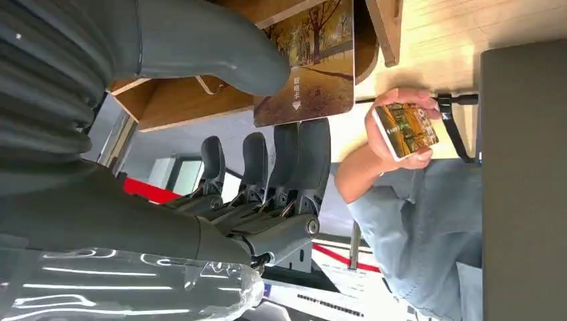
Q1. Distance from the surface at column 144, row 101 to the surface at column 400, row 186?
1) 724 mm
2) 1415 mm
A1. 1) 724 mm

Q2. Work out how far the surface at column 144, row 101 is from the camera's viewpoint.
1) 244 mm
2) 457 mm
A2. 1) 244 mm

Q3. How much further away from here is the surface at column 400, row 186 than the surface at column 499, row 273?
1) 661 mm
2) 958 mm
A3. 1) 661 mm

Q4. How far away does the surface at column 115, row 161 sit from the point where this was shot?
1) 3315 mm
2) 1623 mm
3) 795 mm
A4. 3) 795 mm

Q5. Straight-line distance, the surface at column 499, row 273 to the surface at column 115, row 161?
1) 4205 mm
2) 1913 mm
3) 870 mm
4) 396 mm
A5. 3) 870 mm

